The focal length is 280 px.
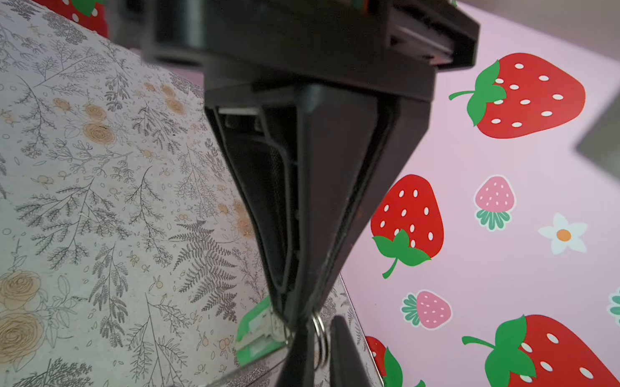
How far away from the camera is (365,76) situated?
0.059 m

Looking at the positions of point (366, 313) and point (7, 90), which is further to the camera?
point (366, 313)

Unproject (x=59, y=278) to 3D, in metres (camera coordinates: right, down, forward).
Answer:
(-0.252, 0.079, 0.301)

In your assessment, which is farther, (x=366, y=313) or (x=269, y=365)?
(x=366, y=313)

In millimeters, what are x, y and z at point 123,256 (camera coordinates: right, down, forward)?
(-224, 70, 355)

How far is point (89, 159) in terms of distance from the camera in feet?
1.278

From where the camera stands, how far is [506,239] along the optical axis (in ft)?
1.649

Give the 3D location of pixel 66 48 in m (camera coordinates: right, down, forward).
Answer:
(-0.398, -0.225, 0.464)

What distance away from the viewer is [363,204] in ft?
0.278

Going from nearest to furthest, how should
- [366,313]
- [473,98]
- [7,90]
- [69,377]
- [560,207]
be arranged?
1. [69,377]
2. [7,90]
3. [560,207]
4. [473,98]
5. [366,313]

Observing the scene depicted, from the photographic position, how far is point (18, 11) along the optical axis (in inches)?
17.17

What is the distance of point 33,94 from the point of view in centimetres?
38.3

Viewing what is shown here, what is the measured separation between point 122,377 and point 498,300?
21.98 inches

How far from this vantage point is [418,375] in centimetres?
56.0

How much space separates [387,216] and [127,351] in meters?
0.519

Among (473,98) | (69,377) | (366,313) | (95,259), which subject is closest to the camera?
(69,377)

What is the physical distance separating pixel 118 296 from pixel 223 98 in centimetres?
33.5

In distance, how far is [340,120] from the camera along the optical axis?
6.0 cm

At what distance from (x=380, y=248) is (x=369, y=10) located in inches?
24.91

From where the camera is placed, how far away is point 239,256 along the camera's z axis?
48.3 cm

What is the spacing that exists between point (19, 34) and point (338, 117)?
59.4 cm

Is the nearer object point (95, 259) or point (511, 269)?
point (95, 259)

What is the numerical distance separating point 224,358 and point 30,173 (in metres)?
0.304
